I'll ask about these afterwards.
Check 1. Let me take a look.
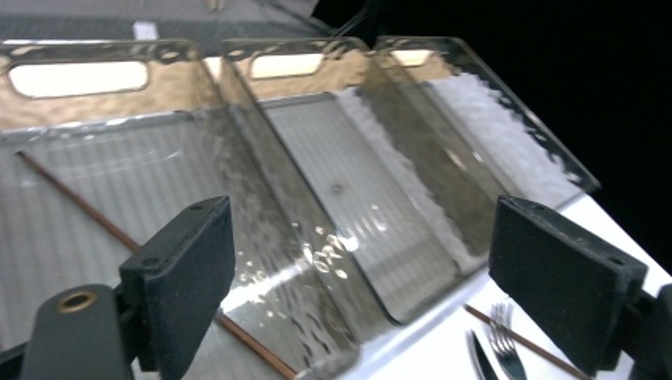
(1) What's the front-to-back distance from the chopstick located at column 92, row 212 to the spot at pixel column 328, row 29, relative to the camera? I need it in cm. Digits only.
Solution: 138.2
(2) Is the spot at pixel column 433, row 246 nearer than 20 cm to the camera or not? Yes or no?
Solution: No.
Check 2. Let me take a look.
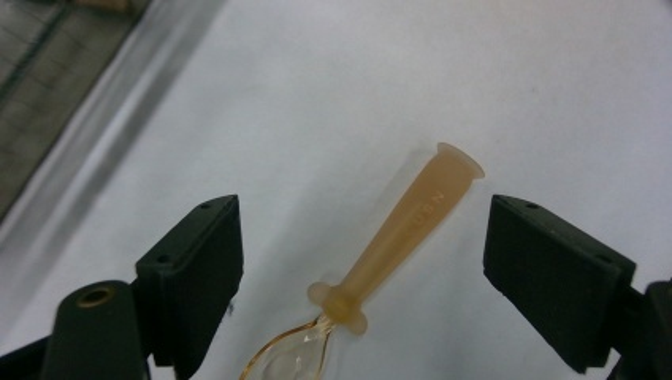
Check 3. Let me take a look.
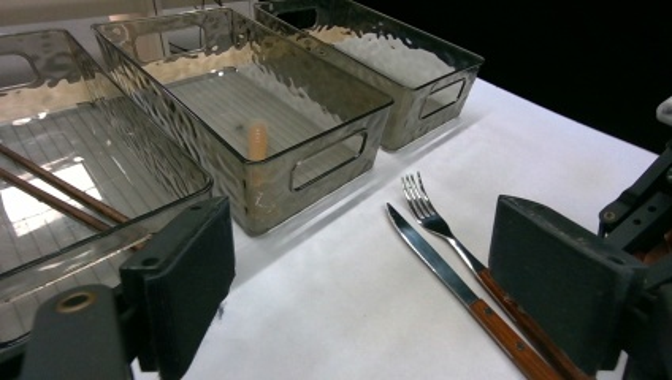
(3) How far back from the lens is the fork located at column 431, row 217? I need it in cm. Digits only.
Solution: 30.6
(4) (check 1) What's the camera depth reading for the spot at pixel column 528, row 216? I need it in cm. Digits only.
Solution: 8.3
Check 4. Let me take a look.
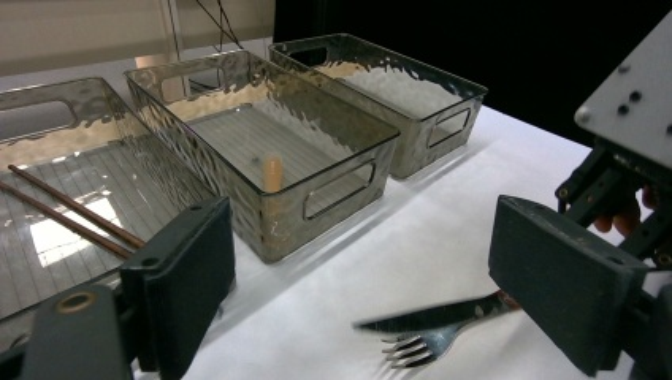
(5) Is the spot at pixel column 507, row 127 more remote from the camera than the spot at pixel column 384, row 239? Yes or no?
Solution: Yes.
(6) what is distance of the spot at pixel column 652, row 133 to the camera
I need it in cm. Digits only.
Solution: 15.0
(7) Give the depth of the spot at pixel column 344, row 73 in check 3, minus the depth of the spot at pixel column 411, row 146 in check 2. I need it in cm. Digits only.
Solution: 18.4
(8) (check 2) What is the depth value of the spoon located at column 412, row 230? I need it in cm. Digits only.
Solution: 13.9
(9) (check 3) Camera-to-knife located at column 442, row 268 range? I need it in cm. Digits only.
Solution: 26.6
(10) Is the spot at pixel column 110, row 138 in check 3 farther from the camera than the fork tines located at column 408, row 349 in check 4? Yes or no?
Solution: Yes.
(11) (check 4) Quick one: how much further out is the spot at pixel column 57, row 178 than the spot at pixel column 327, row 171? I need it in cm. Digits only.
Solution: 7.4
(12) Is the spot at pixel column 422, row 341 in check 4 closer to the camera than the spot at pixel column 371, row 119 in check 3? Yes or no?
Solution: Yes.
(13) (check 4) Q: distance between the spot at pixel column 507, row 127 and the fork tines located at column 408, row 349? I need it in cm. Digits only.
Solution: 40.7
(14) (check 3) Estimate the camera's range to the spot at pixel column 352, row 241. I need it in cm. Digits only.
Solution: 27.8
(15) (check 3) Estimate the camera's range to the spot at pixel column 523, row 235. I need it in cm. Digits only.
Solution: 8.4
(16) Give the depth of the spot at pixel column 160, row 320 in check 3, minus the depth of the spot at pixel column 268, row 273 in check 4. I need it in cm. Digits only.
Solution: -21.0
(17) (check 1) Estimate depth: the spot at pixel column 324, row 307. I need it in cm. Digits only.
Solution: 20.1
